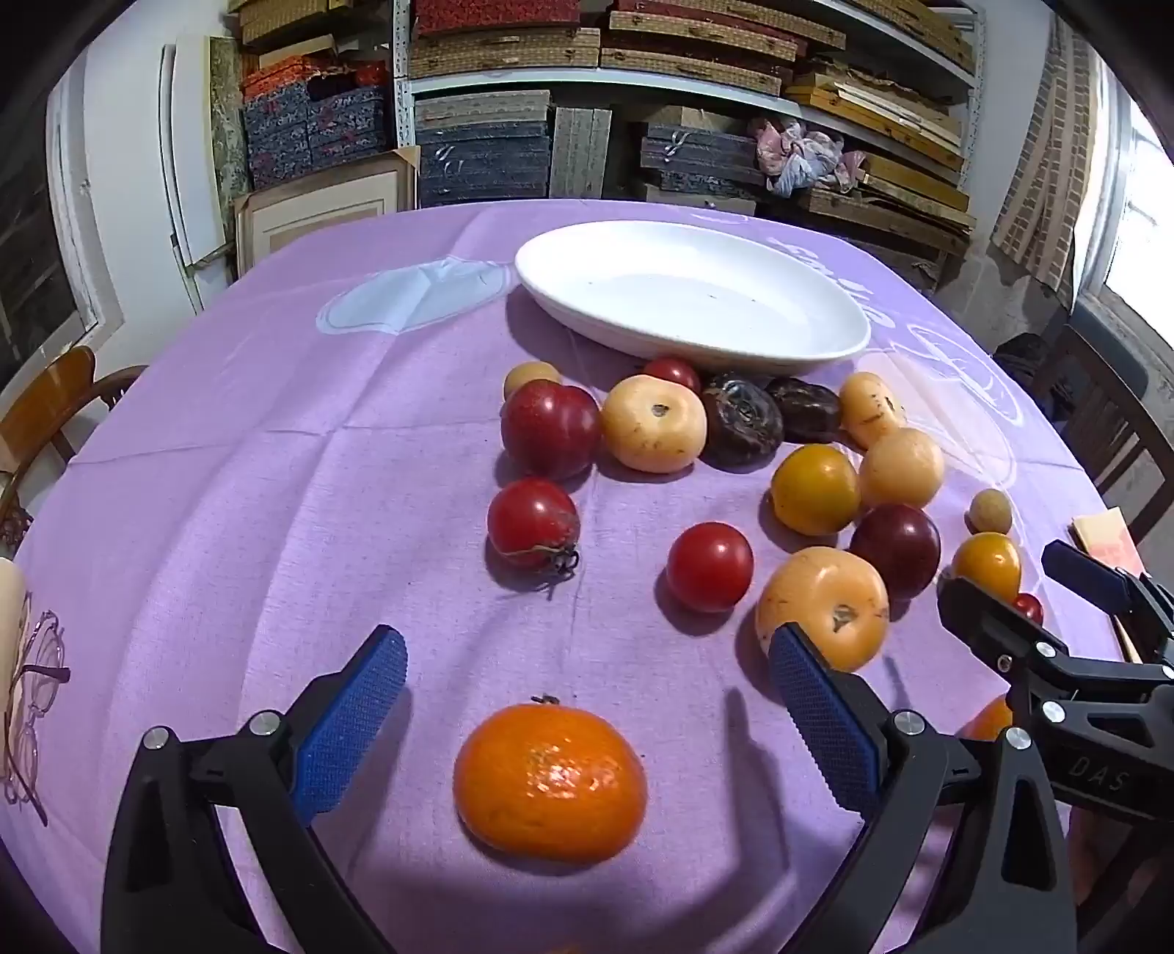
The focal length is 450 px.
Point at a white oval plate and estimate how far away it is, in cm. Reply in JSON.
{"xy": [646, 289], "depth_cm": 32.1}
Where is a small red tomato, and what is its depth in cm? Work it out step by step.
Location: (711, 558)
Edges: (709, 522), (709, 612)
Span in pixels = 612 - 522 = 90 px
True span ~ 2.9 cm
Depth = focal length * true span / span in pixels = 450 * 2.9 / 90 = 14.5 cm
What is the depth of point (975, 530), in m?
0.185
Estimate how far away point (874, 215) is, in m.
1.010
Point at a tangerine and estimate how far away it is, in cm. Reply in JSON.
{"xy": [548, 783], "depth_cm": 8.0}
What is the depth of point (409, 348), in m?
0.265
